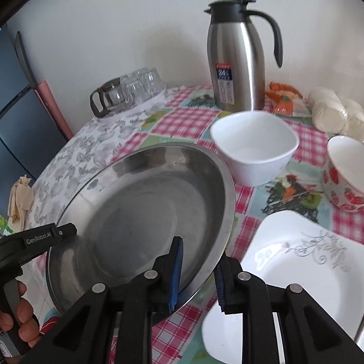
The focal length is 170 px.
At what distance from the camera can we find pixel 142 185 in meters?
0.219

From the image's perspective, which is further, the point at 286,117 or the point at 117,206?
the point at 286,117

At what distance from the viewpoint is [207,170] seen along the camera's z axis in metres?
0.173

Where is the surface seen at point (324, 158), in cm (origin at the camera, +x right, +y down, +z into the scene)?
(24.0, -4.7, 21.8)

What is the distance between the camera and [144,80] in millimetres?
475

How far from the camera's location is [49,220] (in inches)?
11.57

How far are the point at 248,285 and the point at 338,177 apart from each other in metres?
0.176

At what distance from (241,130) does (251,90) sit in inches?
5.74

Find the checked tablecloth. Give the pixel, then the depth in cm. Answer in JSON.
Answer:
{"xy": [189, 123], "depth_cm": 35.9}

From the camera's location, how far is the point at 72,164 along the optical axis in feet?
1.322

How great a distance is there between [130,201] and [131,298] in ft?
0.522

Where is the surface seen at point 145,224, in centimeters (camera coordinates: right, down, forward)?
(-3.9, 4.5, 17.8)

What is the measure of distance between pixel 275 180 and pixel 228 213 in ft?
0.478

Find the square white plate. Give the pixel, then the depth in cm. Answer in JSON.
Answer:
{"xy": [304, 263], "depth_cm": 13.5}

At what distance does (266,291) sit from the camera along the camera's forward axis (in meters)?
0.058

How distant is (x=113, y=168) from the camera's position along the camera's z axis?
0.769 feet

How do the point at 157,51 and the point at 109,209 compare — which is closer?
the point at 109,209

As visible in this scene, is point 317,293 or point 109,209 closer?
point 317,293

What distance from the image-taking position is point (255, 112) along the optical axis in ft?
0.756
